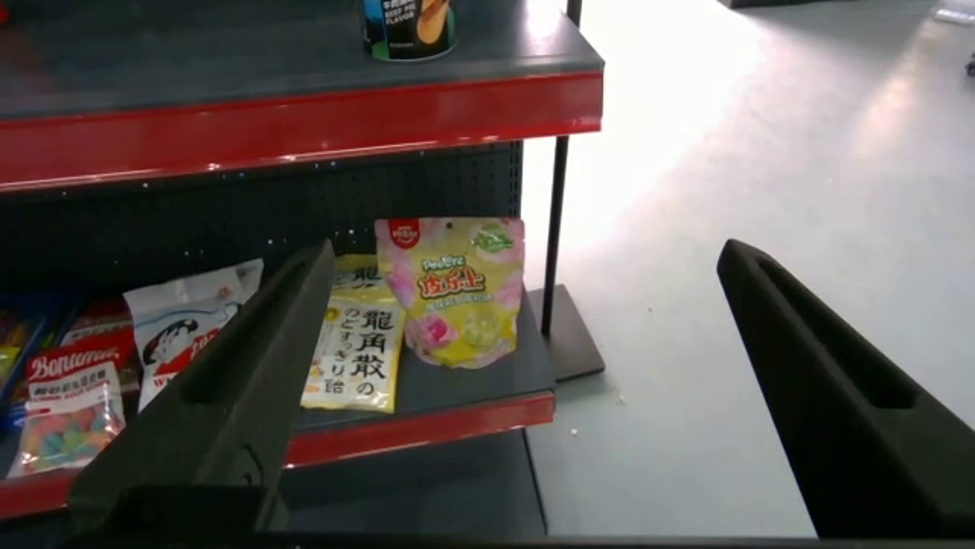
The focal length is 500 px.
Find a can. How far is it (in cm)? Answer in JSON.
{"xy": [407, 25], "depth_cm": 32.0}
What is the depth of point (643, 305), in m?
1.437
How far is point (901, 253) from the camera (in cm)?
160.8
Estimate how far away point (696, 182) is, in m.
1.850
